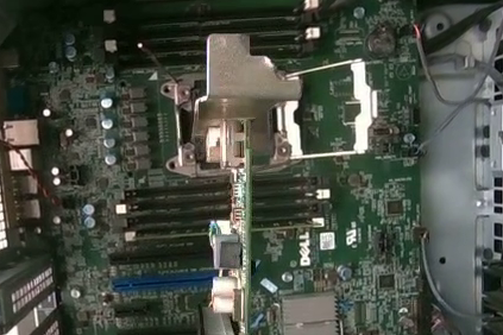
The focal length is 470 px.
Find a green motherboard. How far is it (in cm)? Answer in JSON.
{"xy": [332, 267], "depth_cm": 36.6}
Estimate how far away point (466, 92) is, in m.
0.368
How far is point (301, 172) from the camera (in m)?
0.356
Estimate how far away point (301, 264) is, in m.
0.365
